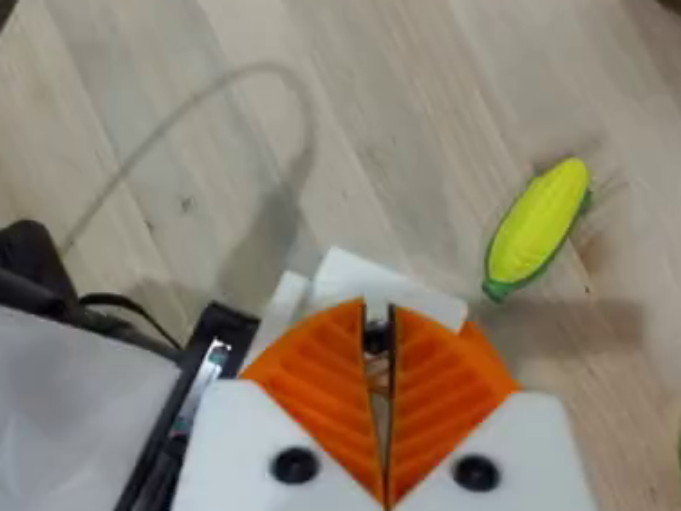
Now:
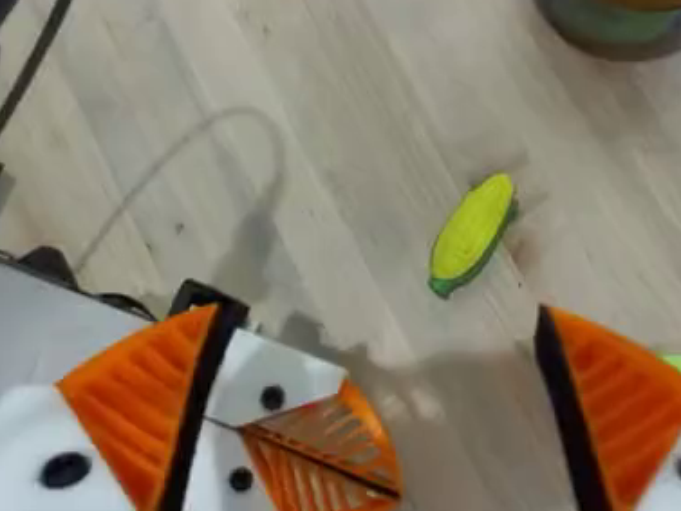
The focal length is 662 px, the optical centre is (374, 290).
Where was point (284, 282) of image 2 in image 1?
[308, 273]
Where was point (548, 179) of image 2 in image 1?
[627, 166]
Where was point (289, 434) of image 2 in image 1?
hidden
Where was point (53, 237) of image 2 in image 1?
[36, 209]
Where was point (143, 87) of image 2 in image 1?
[147, 33]
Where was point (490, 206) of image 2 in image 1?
[561, 198]
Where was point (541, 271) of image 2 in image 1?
[612, 274]
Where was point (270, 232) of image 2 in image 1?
[293, 214]
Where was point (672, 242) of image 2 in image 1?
out of view
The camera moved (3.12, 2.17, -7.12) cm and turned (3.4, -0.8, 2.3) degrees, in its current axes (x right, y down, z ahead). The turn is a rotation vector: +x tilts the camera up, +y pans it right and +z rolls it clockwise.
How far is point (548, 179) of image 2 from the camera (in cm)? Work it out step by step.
Same point in image 1: (627, 166)
Lens distortion: small
Corrected for the turn = (627, 166) rotated by (-3.4, 0.8, -2.3) degrees = (631, 196)
Parallax in x = 631 − 548 = 83 px
Pixels from centre = 631 − 374 = 257 px
Depth = (focal length × move right − pixels from centre × move ahead) / parallax = (662 × 3.12 − 257 × (-7.12)) / 83 = (2065.44 − (-1829.84)) / 83 = 3895.28 / 83 = 46.9 cm
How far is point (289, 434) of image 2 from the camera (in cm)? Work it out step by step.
Same point in image 1: hidden, so can't triangulate
Depth ≈ 28.8 cm
